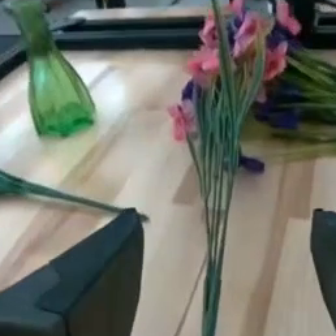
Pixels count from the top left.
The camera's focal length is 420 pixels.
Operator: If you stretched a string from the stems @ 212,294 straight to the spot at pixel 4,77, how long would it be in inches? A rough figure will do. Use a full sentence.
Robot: The spot at pixel 4,77 lies at a distance from the stems @ 212,294 of about 18 inches.
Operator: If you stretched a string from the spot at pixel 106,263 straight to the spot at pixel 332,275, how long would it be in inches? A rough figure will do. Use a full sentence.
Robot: The spot at pixel 332,275 lies at a distance from the spot at pixel 106,263 of about 2 inches.
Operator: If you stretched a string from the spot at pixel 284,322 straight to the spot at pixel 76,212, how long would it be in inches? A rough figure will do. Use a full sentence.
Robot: The spot at pixel 76,212 lies at a distance from the spot at pixel 284,322 of about 7 inches.
